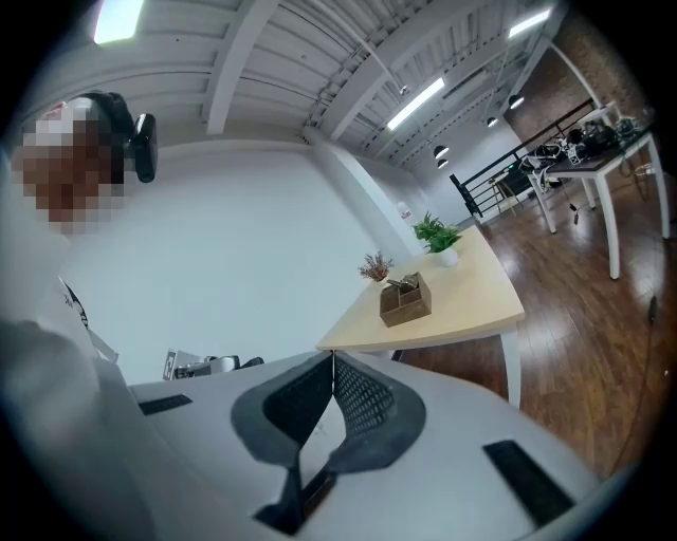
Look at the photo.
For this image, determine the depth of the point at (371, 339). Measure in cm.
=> 58.7 centimeters
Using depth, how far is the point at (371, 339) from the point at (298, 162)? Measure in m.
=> 1.883 meters
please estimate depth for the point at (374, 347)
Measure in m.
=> 0.558 meters
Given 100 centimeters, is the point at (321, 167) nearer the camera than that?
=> No
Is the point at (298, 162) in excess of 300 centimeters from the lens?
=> No
